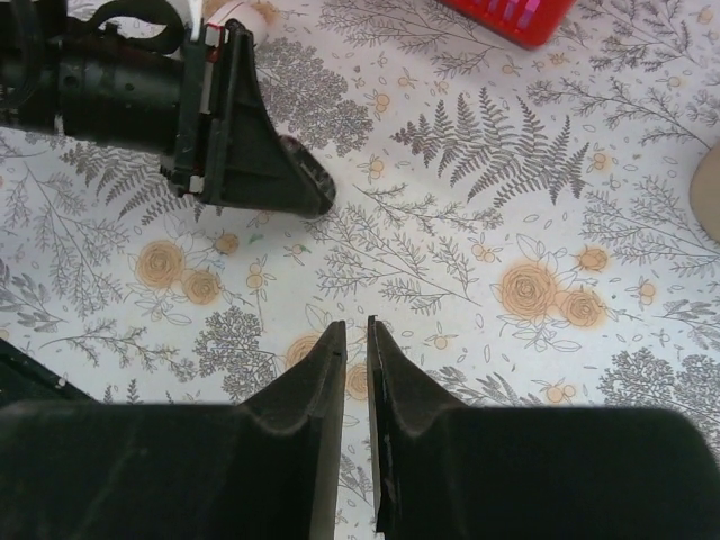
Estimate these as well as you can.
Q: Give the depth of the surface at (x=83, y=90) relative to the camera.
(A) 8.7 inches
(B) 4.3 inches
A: (A)
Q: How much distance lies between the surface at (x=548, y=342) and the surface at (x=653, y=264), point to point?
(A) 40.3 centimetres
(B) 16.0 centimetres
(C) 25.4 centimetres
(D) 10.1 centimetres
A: (D)
